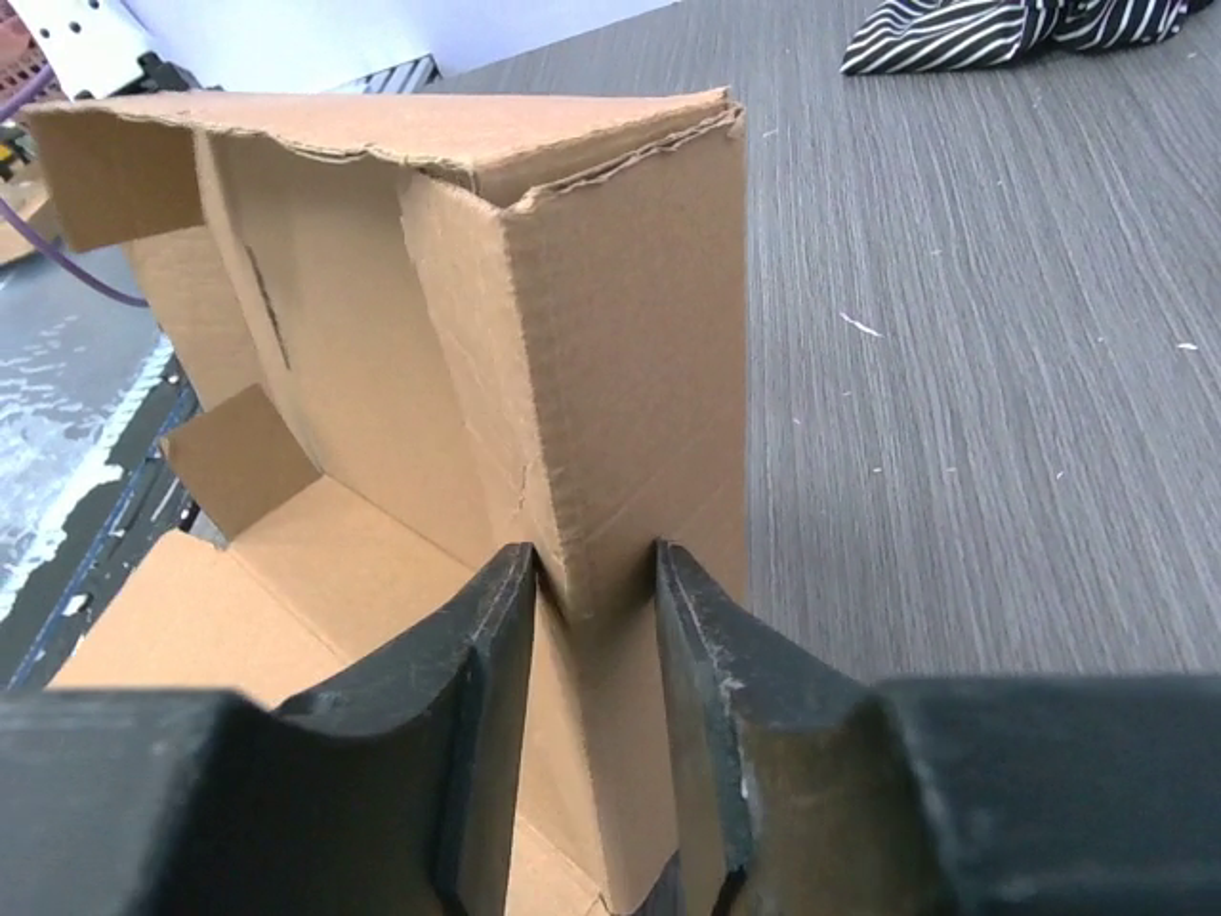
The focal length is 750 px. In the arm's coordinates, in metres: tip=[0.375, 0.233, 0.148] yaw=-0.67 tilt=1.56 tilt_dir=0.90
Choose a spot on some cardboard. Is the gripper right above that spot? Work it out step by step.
Cardboard: at (489, 291)
Spot straight below the gripper: (589, 556)
Offset right in the picture ≈ 0.005 m (measured parallel to the ground, though from here the point appears left of the landing spot)
Offset up in the picture ≈ 0.007 m
Picture right, in the arm's axes = (cos(yaw), sin(yaw)) = (cos(-0.67), sin(-0.67)) = (0.784, -0.621)
Picture up, in the arm's axes = (-sin(yaw), cos(yaw)) = (0.621, 0.784)
Move = offset right × picture right + offset up × picture up = 0.005 × (0.784, -0.621) + 0.007 × (0.621, 0.784) = (0.008, 0.002) m
Goal = tip + move = (0.375, 0.233) + (0.008, 0.002) = (0.383, 0.235) m
Distance to move = √(0.008² + 0.002²) = 0.008 m
Lined up (within 0.02 m)? 0.008 < 0.02, so yes
